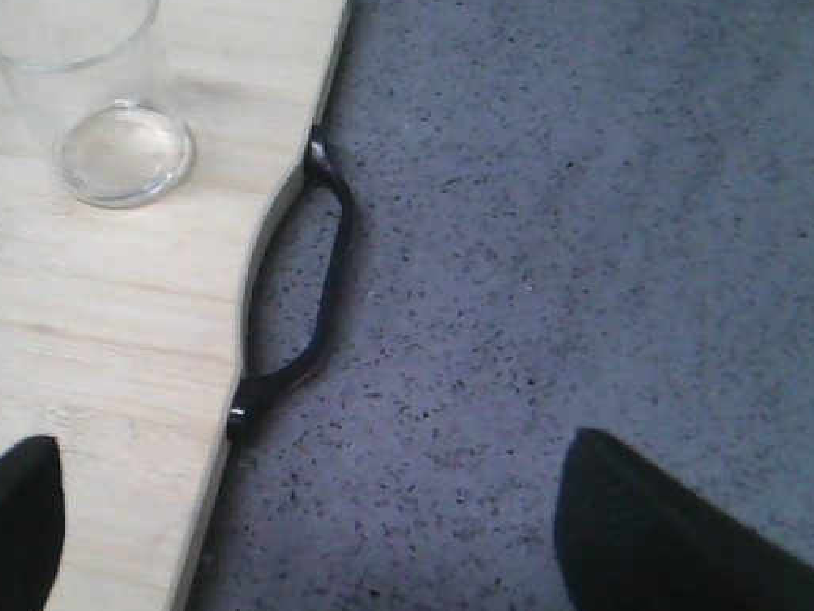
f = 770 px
lateral correction for the black handle at 259,389	Left.
end effector to the black handle at 259,389 axial	92 millimetres.
